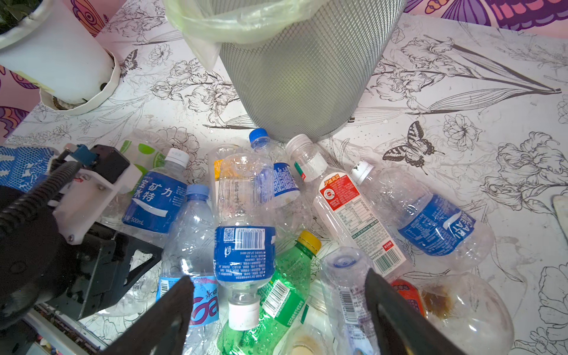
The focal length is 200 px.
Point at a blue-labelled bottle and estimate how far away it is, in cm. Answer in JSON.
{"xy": [245, 234], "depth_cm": 19.5}
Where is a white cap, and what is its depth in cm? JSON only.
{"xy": [176, 156], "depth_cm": 31.9}
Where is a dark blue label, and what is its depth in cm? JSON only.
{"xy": [442, 224], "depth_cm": 22.6}
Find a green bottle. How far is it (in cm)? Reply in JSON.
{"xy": [285, 293], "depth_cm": 22.0}
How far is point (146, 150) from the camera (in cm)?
30.4
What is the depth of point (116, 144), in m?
0.381
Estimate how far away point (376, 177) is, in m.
0.271
